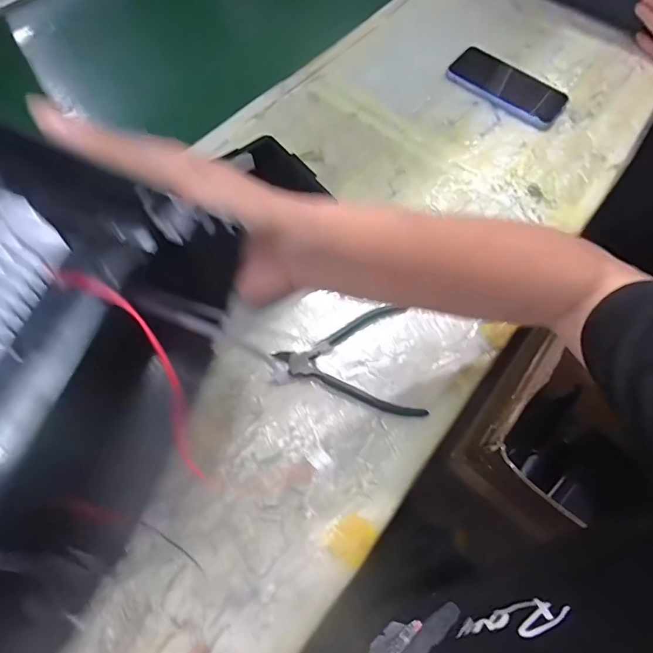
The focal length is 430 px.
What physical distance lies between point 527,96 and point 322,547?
0.624 meters

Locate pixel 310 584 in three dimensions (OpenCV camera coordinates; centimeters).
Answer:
(-1.3, 20.4, 33.8)

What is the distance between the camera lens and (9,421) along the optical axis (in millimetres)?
173

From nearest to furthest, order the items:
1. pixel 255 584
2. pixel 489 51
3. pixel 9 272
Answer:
pixel 9 272, pixel 255 584, pixel 489 51

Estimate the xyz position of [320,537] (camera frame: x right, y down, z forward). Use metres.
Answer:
(-0.005, 0.174, 0.351)

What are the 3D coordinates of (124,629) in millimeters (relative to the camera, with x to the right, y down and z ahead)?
(-151, 227, 319)

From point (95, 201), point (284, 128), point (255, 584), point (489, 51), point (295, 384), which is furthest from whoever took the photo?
point (489, 51)

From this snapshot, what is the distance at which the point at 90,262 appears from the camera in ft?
0.654

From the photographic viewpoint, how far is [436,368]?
425 millimetres

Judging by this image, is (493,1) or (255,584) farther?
(493,1)

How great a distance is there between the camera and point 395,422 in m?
0.393

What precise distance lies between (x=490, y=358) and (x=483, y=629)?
244 millimetres

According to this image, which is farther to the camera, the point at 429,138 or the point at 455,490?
the point at 455,490

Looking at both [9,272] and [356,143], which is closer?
[9,272]

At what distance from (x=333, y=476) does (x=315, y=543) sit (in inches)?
2.13

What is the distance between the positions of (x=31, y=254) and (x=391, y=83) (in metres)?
0.547

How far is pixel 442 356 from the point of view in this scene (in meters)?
0.430

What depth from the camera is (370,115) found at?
556 millimetres

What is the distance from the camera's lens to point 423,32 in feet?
2.108

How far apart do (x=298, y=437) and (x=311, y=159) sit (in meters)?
0.331

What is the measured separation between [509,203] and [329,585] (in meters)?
0.447

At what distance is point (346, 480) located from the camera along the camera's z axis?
1.221 feet

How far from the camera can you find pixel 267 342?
0.415 metres
